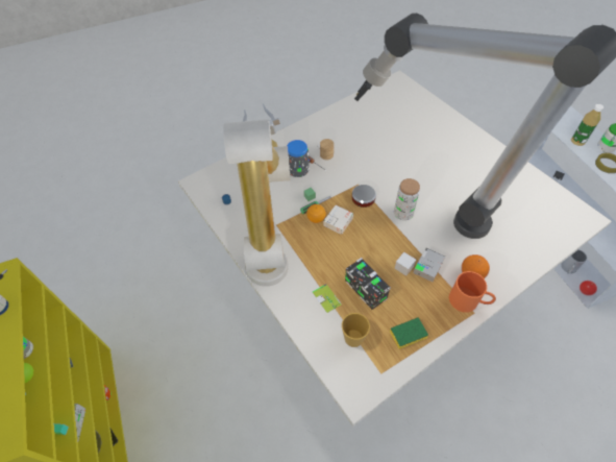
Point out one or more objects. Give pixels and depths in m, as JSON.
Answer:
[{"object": "box", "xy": [367, 284], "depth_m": 1.354}, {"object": "card", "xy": [326, 298], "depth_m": 1.415}, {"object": "mug", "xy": [471, 288], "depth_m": 1.408}, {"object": "jar", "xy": [298, 157], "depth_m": 1.617}]

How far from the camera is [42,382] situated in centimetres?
139.7

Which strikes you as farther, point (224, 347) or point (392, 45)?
point (224, 347)

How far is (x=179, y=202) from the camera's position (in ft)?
8.63

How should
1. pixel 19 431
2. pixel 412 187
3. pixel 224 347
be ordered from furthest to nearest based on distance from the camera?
pixel 224 347, pixel 412 187, pixel 19 431

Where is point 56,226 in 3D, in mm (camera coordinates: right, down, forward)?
(-1414, -24, 2552)

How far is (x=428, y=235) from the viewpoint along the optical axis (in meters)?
1.54

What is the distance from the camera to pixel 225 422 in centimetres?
193.5

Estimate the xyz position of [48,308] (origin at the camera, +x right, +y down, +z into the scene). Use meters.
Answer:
(-0.973, 0.289, 1.704)

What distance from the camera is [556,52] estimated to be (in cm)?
98.9

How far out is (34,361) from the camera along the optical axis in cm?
143.5

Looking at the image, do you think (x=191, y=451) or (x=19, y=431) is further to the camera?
(x=191, y=451)

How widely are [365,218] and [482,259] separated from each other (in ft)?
1.32

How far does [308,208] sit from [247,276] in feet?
1.06

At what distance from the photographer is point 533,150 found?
1187mm

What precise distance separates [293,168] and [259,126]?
538 mm

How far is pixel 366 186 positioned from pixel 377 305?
45.2cm

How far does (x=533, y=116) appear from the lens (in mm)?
1114
